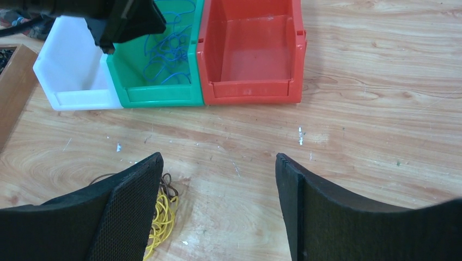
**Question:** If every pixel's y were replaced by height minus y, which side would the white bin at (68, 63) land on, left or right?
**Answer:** left

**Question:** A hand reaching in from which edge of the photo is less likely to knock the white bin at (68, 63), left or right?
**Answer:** right

